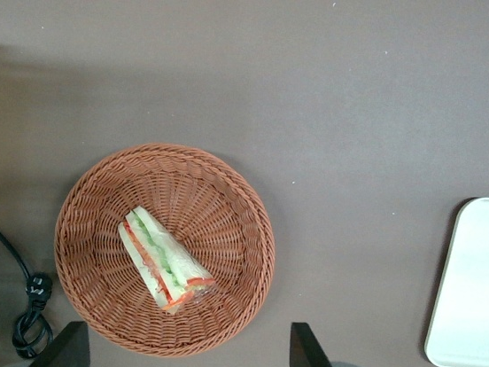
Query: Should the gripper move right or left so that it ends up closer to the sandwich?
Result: Left
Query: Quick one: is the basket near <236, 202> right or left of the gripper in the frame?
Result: Right
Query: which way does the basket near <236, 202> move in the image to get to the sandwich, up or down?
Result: Down
